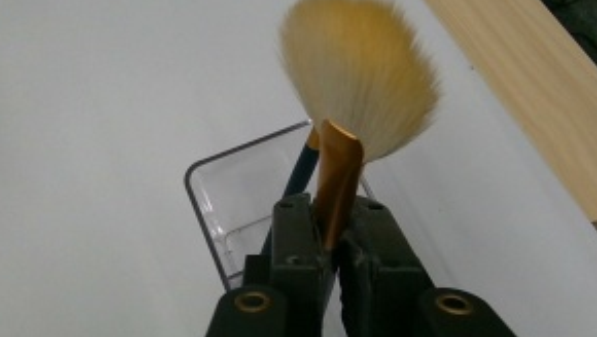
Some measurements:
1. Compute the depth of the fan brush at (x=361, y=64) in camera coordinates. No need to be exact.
9 centimetres
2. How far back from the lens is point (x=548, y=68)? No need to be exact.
35 centimetres
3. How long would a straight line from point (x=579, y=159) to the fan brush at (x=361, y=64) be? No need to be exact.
30 centimetres
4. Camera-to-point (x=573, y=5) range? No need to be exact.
145 centimetres
